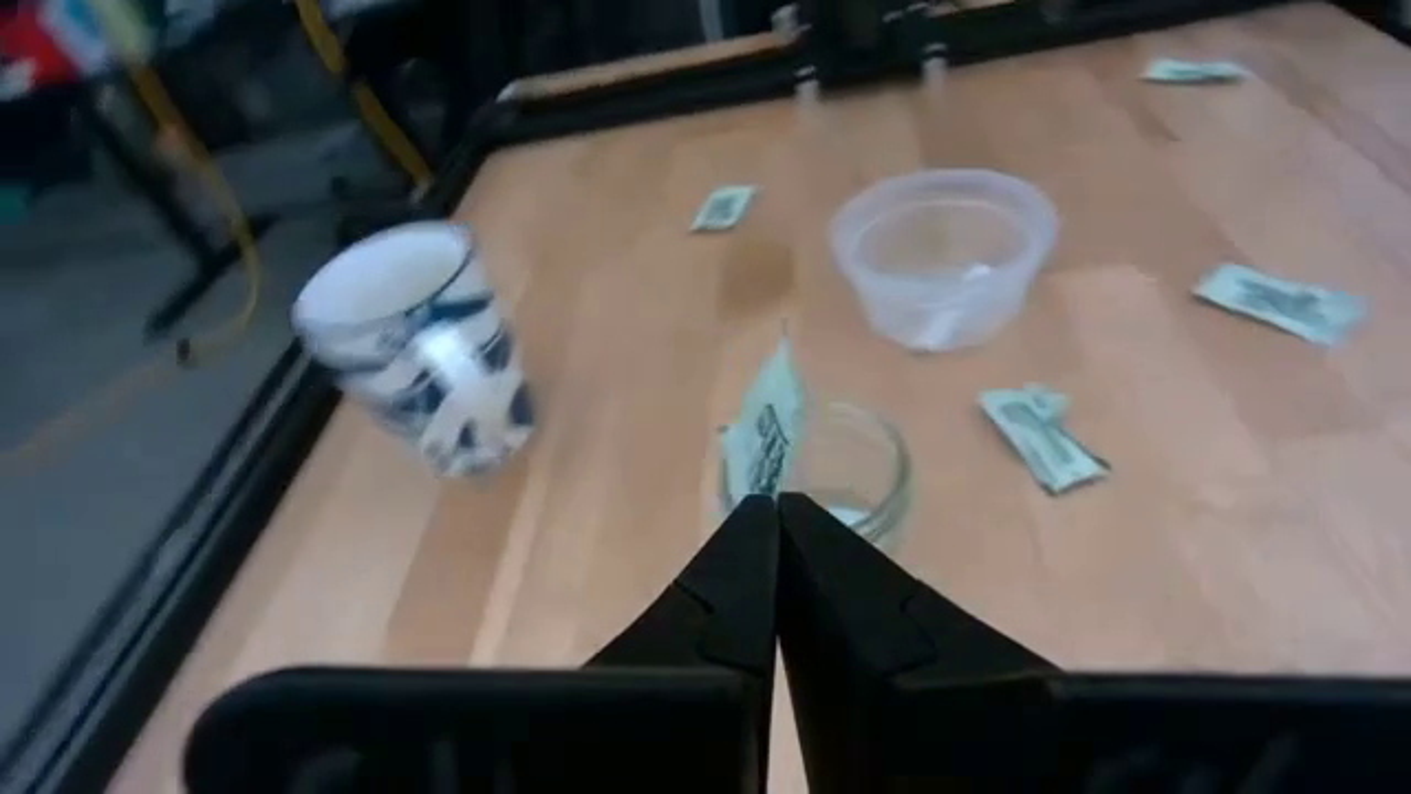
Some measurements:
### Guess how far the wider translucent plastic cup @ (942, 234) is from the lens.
39.8 cm

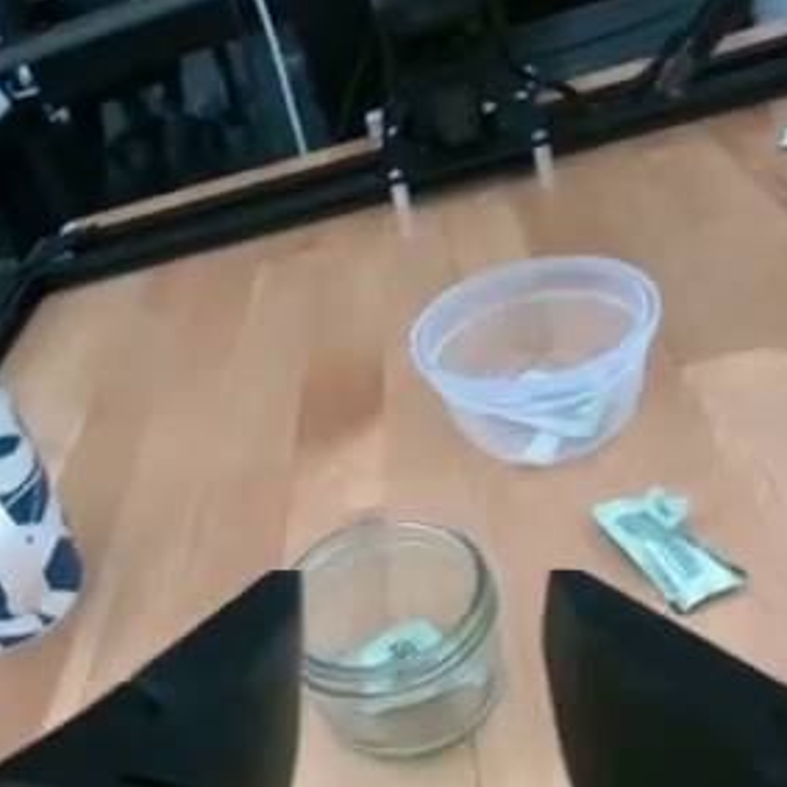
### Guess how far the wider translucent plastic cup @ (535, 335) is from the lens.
43.2 cm

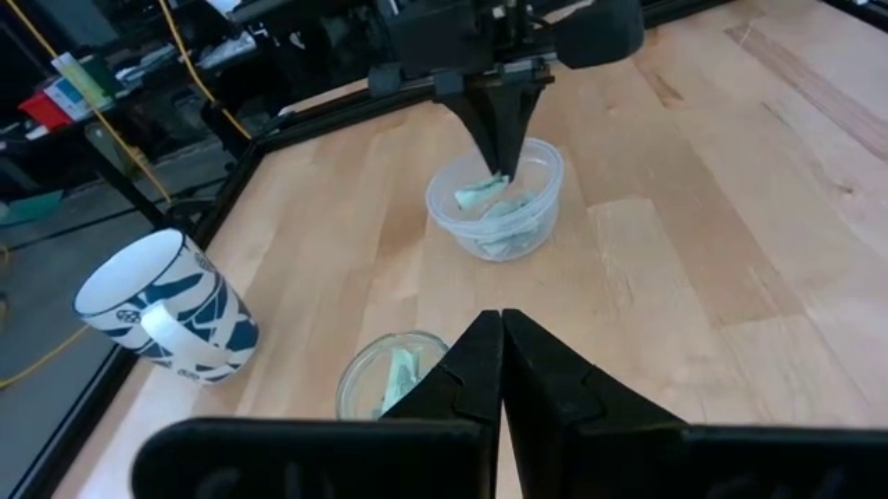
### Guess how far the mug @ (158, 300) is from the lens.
29.1 cm

